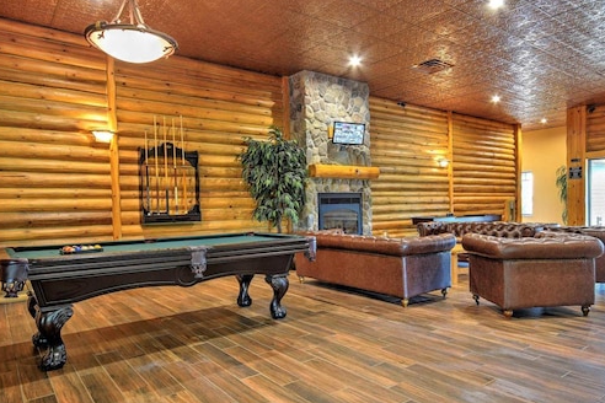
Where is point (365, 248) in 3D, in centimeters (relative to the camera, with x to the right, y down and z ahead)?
(76, 56, 489)

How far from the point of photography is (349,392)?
2489 mm

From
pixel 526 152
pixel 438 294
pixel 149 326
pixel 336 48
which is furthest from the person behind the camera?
pixel 526 152

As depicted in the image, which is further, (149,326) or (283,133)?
(283,133)

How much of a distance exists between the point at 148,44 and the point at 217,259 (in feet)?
6.05

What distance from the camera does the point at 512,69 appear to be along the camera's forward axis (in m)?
7.26

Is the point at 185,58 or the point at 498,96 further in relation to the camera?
the point at 498,96

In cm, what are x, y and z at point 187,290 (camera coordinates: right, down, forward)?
(-154, 121, 579)

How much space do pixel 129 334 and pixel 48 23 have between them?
419 cm

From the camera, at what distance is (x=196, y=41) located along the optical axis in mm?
6164

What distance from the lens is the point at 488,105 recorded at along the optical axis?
9.85m

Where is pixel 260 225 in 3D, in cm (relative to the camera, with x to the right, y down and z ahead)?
(-73, 43, 749)

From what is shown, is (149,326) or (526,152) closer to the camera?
(149,326)

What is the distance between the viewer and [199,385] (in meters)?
2.73

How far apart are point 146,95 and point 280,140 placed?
2.11 m

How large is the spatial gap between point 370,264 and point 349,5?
307 centimetres

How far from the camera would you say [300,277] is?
6.18m

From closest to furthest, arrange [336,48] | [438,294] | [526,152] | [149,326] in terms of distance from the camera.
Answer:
[149,326]
[438,294]
[336,48]
[526,152]

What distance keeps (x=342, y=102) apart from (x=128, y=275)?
223 inches

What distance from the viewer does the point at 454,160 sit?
10638 millimetres

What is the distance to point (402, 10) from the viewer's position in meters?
5.07

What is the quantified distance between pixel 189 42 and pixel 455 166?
23.8 feet

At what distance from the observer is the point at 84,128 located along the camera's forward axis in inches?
235
